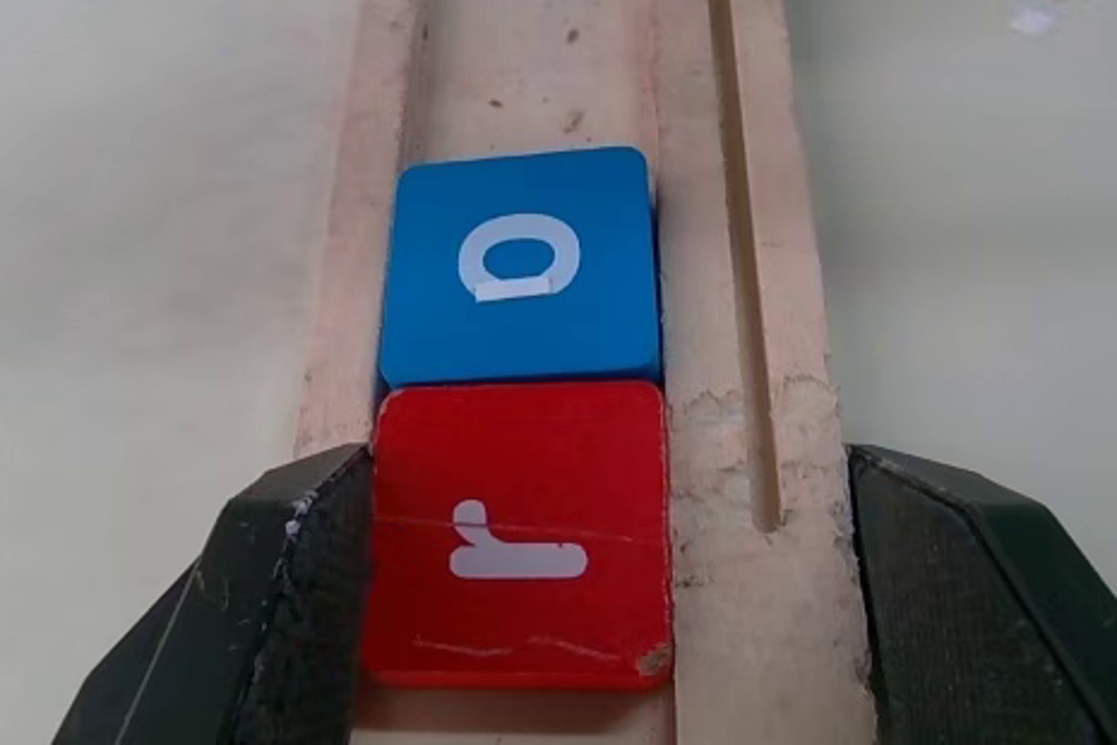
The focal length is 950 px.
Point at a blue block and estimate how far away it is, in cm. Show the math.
Pixel: (520, 279)
Edge pixels: (389, 270), (654, 262)
Size in pixels = √((654 - 389)² + (270 - 262)²) = 265 px
Actual size ≈ 3.0 cm
Depth = focal length × actual size / size in pixels = 950 × 3.0 / 265 = 10.8 cm
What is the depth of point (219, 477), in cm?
10.9
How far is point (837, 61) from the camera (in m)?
0.122
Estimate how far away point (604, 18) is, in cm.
12.8
